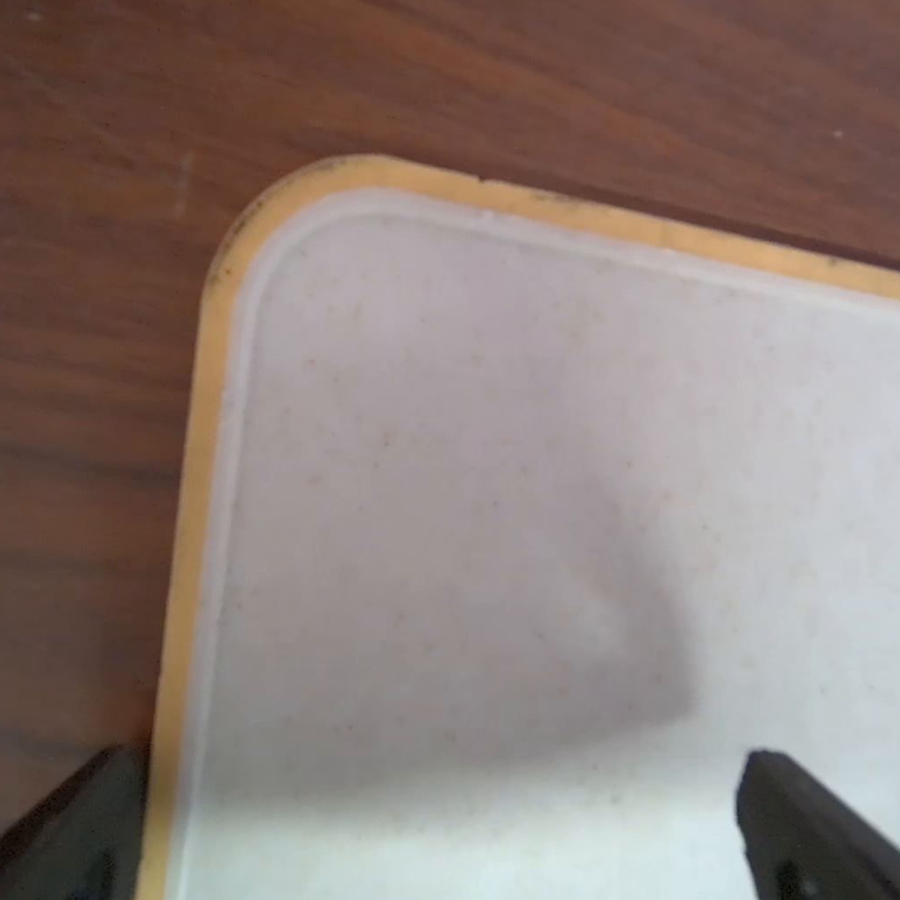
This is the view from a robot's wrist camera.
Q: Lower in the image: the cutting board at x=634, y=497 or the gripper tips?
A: The gripper tips.
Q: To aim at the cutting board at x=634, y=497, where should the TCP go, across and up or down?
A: Right 34 mm, up 28 mm.
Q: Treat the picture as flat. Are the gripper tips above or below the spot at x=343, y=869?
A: Above.
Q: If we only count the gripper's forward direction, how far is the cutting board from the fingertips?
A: 25 mm.
